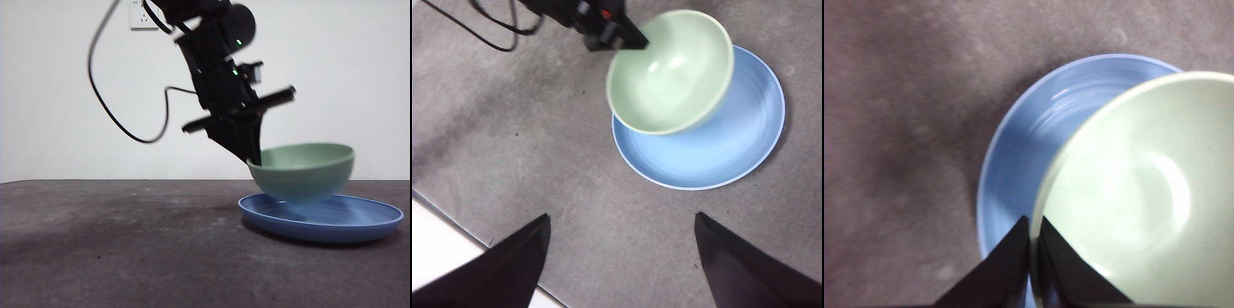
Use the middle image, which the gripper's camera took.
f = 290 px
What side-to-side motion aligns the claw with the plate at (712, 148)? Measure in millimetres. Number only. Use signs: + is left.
-107
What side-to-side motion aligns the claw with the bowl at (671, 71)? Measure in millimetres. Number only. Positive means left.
-59
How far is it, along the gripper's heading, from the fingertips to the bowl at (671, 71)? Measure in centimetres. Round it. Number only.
26
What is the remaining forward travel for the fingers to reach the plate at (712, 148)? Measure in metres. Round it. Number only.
0.22
